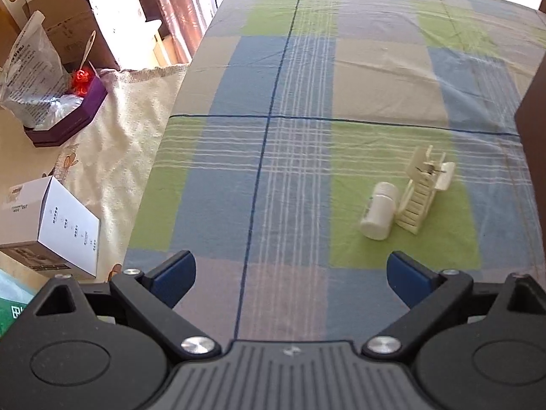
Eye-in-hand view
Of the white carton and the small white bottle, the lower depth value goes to the small white bottle.
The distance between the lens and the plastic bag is 73.1 centimeters.
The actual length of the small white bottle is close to 5.2 centimeters.
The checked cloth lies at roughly 38.7 centimeters from the camera.
